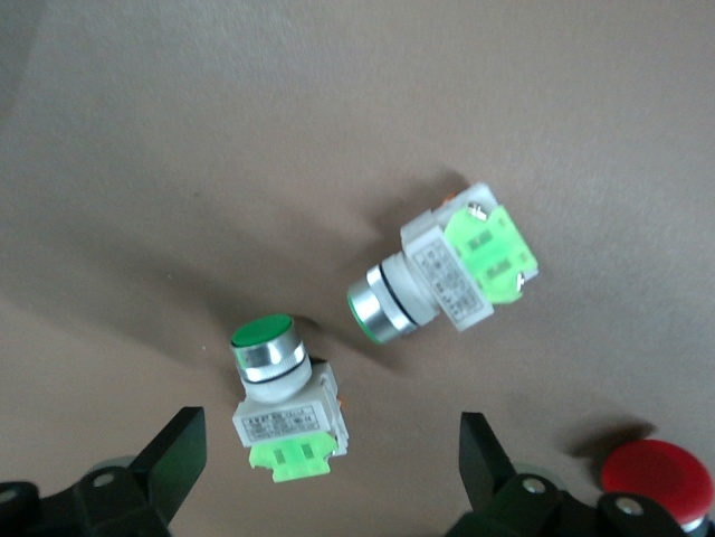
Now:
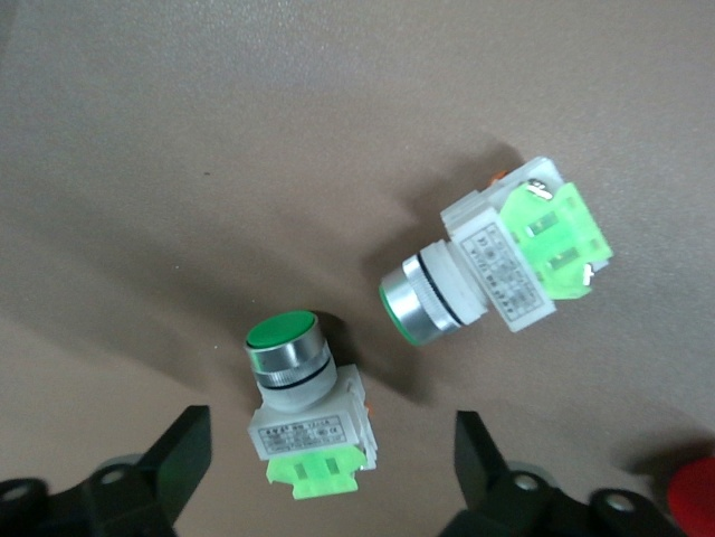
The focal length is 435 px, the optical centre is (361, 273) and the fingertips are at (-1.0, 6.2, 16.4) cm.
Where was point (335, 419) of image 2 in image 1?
[309, 408]
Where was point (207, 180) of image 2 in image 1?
[196, 199]
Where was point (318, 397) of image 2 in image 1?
[295, 390]
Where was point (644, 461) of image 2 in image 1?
[582, 445]
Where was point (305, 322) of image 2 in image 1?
[283, 324]
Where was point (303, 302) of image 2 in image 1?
[281, 305]
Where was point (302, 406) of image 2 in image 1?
[280, 398]
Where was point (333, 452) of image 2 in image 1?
[308, 438]
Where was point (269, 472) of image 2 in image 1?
[252, 458]
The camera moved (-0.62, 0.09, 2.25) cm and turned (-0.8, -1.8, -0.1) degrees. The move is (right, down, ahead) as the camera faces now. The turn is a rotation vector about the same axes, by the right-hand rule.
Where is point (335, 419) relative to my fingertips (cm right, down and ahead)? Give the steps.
Same point in image 1: (309, 408)
Lens distortion: small
Corrected for the turn = (309, 408) rotated by (0.8, 1.8, 0.1) degrees = (323, 401)
Disparity in y = 401 - 419 = -18 px
Pixels from centre = 401 - 273 = 128 px
Depth = (focal length * move down - pixels from centre * move ahead) / disparity = (435 * 0.09 - 128 * 2.25) / (-18) = (39.15 - 288) / (-18) = -248.85 / (-18) = 13.8 cm
Right of the camera = (x - centre x) * depth / focal length = (335 - 361) * 13.8 / 435 = -0.8 cm
Down from the camera = (y - centre y) * depth / focal length = (419 - 273) * 13.8 / 435 = 4.6 cm
Offset = (right, down, depth) - fingertips = (-0.8, 4.6, 13.8) - (-1.0, 6.2, 16.4) = (0.2, -1.6, -2.6) cm
Between the fingers? maybe
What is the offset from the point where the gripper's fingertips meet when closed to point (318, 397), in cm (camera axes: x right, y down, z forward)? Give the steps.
Same point in image 1: (295, 390)
Lens distortion: small
Corrected for the turn = (295, 390) rotated by (0.8, 1.8, 0.1) degrees = (309, 383)
Disparity in y = 383 - 397 = -14 px
Pixels from centre = 383 - 273 = 110 px
Depth = (focal length * move down - pixels from centre * move ahead) / disparity = (435 * 0.09 - 110 * 2.25) / (-14) = (39.15 - 247.5) / (-14) = -208.35 / (-14) = 14.9 cm
Right of the camera = (x - centre x) * depth / focal length = (318 - 361) * 14.9 / 435 = -1.5 cm
Down from the camera = (y - centre y) * depth / focal length = (397 - 273) * 14.9 / 435 = 4.2 cm
Offset = (right, down, depth) - fingertips = (-1.5, 4.2, 14.9) - (-1.0, 6.2, 16.4) = (-0.5, -2.0, -1.5) cm
Between the fingers? no
